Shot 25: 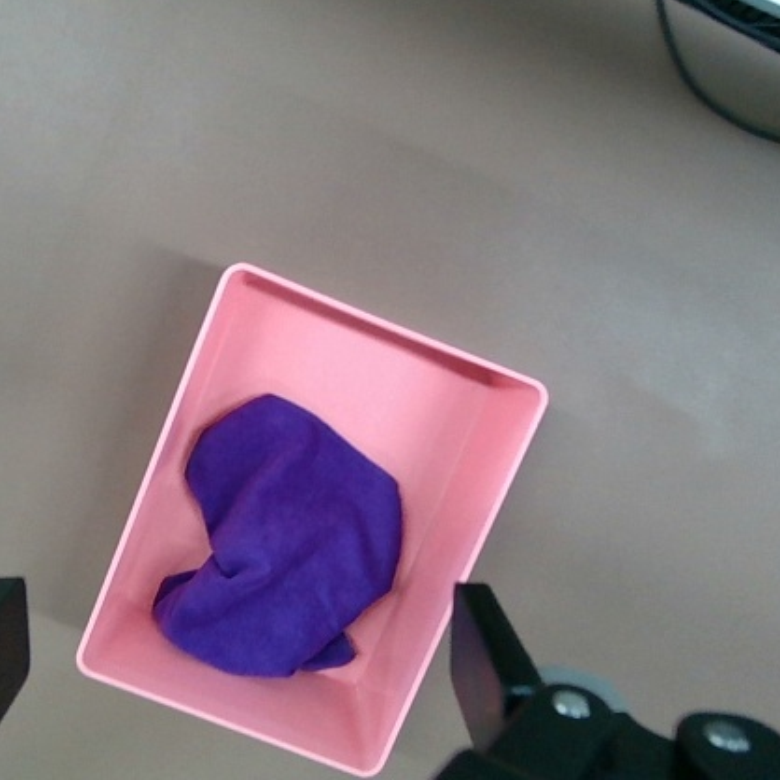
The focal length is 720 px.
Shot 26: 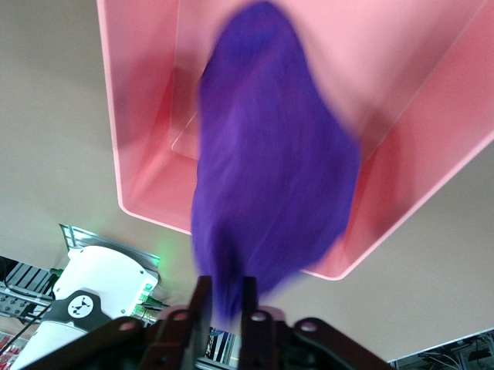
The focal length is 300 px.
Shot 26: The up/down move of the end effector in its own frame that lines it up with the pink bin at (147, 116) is 4.4 inches up.
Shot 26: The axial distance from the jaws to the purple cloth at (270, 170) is 3.0 inches.
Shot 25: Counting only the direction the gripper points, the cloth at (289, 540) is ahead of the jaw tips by 15.5 inches.
